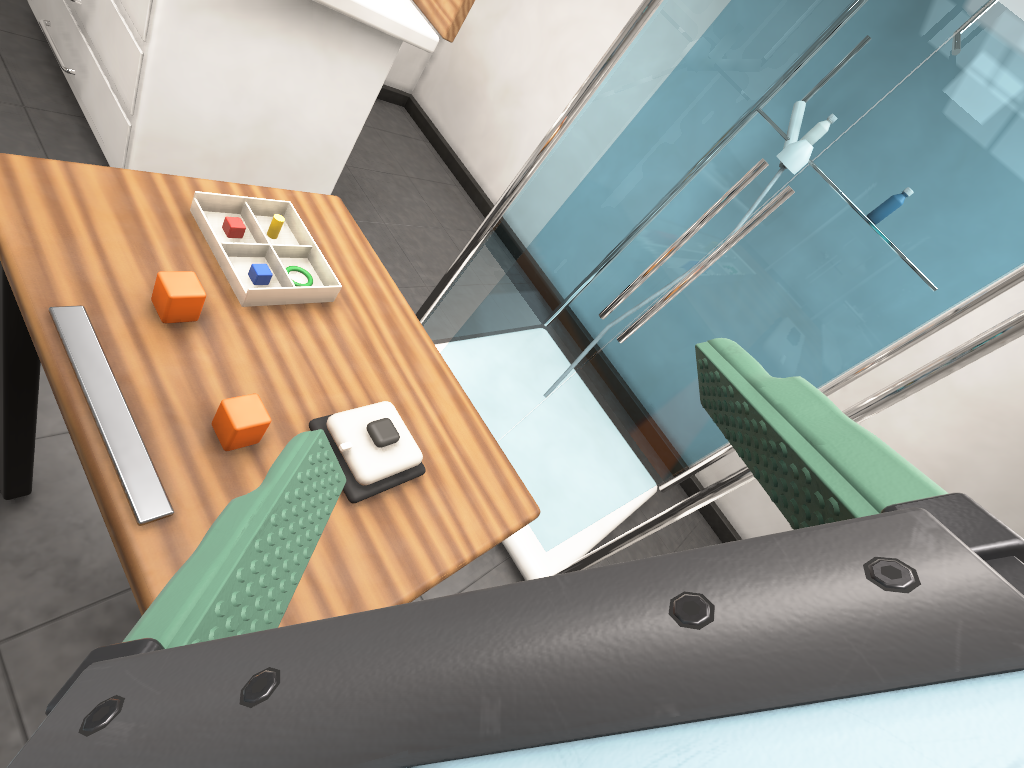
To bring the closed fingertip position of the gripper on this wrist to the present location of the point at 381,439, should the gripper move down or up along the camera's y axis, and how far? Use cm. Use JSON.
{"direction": "down", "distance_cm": 5.8}

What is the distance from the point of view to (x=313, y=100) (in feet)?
5.572

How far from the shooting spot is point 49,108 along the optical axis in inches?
66.11

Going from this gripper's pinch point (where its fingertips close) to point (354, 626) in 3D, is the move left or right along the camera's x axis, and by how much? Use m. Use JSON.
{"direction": "left", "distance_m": 0.019}

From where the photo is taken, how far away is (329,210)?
91.7 centimetres

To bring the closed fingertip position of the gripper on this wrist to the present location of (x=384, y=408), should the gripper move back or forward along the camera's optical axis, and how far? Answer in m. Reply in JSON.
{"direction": "forward", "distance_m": 0.519}

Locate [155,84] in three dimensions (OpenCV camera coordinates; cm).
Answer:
(-97.9, -82.3, 139.9)

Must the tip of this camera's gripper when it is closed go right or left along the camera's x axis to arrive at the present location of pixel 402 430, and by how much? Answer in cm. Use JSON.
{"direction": "left", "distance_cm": 14.3}

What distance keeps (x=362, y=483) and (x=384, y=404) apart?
11.7cm

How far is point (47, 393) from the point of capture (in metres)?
1.200

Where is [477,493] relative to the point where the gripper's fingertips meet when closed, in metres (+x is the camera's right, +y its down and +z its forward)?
(-0.049, 0.149, 0.583)

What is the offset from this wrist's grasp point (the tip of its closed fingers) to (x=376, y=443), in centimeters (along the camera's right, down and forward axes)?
(-16.5, 6.3, 46.8)

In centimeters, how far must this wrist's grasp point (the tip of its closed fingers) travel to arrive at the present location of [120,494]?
49.6

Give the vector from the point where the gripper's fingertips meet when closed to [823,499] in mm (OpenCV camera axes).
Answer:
(53, 10, -66)

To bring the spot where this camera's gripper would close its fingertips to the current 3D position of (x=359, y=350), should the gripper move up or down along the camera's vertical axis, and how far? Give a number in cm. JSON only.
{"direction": "up", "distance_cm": 6.0}

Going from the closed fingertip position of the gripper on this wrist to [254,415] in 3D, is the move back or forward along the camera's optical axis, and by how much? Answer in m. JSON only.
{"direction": "forward", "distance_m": 0.394}

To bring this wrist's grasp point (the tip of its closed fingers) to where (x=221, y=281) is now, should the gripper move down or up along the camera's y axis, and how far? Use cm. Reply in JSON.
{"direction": "up", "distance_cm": 14.7}

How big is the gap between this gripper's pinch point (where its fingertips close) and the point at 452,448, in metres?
0.618

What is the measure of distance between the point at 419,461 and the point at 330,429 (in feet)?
0.389

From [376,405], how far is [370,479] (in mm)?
108
